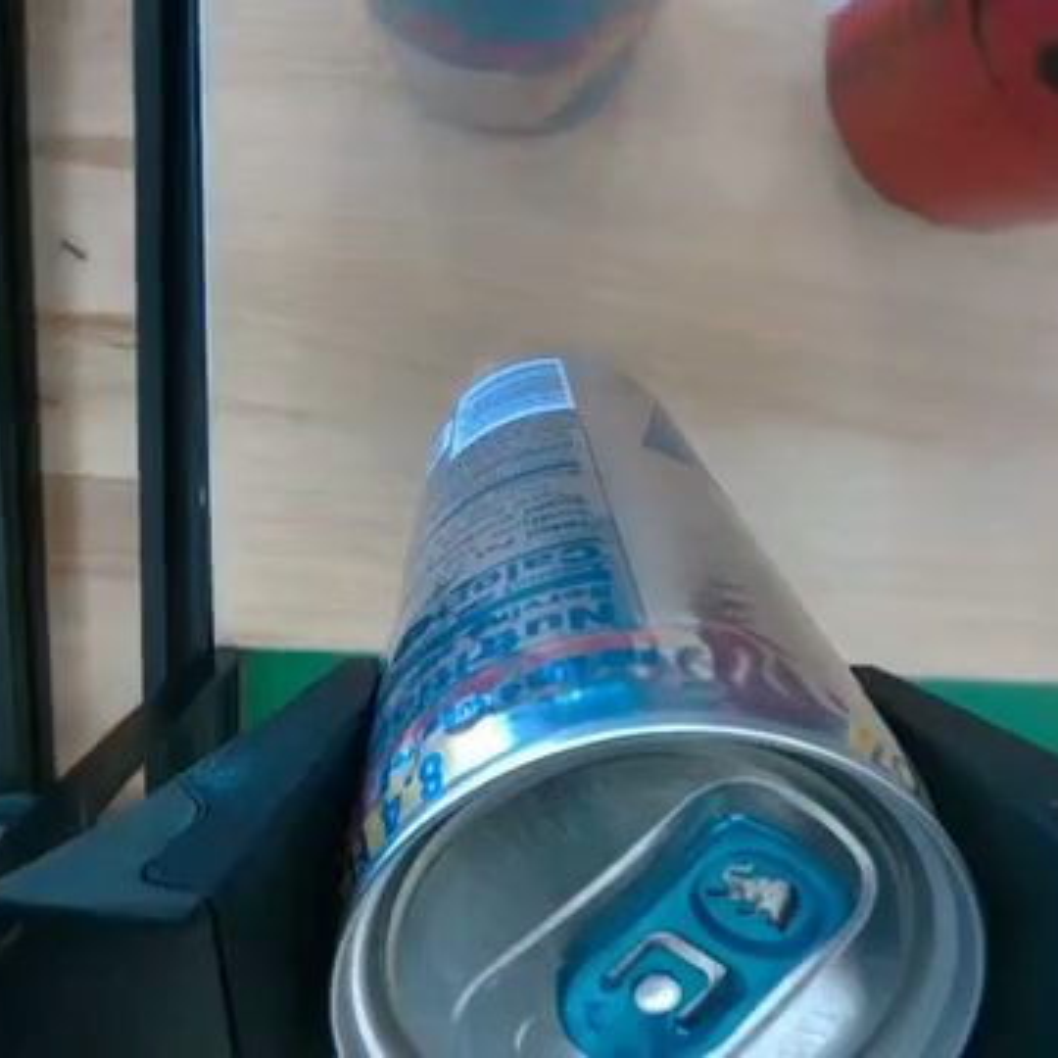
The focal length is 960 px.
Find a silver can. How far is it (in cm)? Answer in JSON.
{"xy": [668, 883], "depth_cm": 7.3}
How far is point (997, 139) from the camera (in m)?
0.136
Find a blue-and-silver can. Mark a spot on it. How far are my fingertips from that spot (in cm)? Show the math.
Where the fingertips would meet: pixel (616, 706), depth ≈ 11.0 cm
Blue-and-silver can: pixel (509, 63), depth ≈ 18.8 cm
Ahead = object depth - fingertip depth = 18.8 - 11.0 = 7.8 cm
Right of the fingertips ≈ -1.4 cm
Down from the fingertips ≈ -11.4 cm
Straight-line distance = sqrt(ahead^2 + right^2 + down^2) = sqrt(7.8^2 + (-1.4)^2 + (-11.4)^2) = 13.9 cm
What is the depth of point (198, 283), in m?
0.199
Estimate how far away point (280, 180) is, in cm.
19.4
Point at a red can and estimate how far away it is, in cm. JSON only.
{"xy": [1027, 107], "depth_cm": 12.4}
